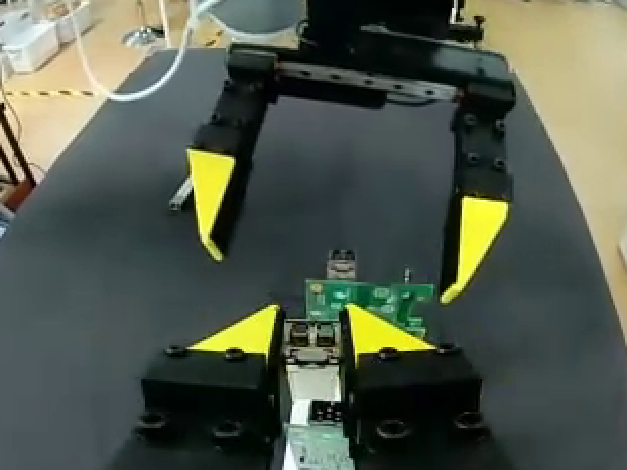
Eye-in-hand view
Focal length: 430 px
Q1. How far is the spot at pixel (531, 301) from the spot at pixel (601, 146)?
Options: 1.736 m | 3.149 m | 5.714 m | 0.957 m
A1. 1.736 m

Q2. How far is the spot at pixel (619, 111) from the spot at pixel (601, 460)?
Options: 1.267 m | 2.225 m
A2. 2.225 m

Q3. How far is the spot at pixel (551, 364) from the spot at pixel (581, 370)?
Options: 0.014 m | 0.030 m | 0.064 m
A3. 0.030 m

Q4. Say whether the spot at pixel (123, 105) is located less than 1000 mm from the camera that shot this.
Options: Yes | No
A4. Yes

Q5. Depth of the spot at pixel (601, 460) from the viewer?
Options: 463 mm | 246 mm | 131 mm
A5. 246 mm

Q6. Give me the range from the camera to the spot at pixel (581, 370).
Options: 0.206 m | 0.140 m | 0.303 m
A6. 0.303 m

